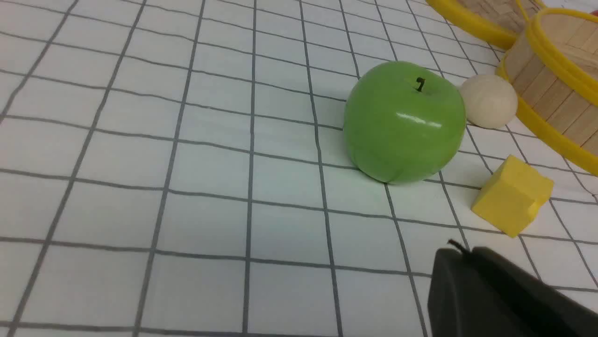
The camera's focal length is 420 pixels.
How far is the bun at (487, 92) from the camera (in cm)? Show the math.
Real span ≈ 5.0 cm
Opposite edges: (483, 74), (497, 128)
Span in the image = √((497 - 483)² + (128 - 74)²) = 56 px
Distance from the camera = focal length × real span / span in the image = 420 × 5.0 / 56 = 37.5 cm
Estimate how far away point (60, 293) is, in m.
0.181
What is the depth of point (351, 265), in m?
0.237
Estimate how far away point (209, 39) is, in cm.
34.4
